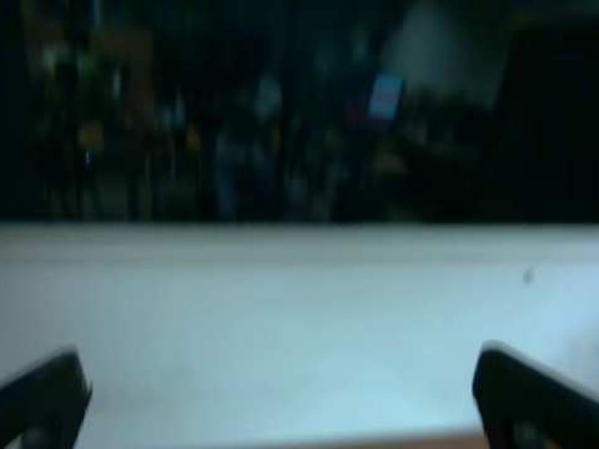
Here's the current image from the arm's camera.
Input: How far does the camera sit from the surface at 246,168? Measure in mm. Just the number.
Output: 1123
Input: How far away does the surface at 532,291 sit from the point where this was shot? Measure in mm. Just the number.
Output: 648
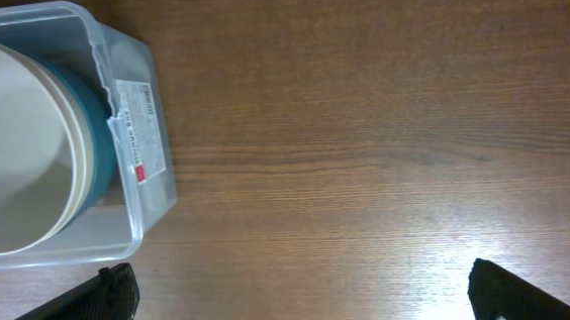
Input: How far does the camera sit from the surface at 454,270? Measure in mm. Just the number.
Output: 327
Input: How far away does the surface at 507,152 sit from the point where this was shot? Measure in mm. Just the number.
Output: 300
